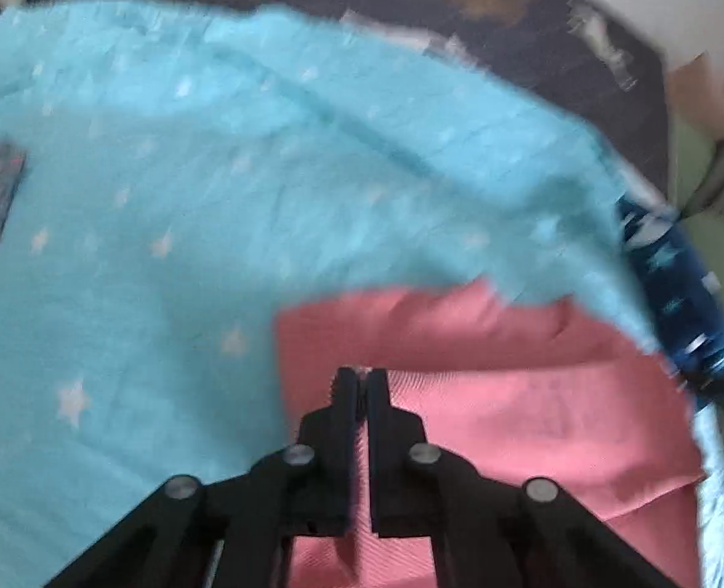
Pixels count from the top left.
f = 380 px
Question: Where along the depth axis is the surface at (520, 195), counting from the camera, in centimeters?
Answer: 58.5 centimeters

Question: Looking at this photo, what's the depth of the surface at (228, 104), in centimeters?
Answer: 46.2 centimeters

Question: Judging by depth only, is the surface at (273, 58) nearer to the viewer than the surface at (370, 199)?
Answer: no

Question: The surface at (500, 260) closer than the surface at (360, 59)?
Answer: yes

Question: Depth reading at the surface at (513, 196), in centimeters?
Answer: 57.8 centimeters

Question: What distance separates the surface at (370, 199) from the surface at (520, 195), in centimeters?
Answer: 37.5 centimeters

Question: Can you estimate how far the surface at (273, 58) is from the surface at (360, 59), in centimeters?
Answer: 13.8 centimeters

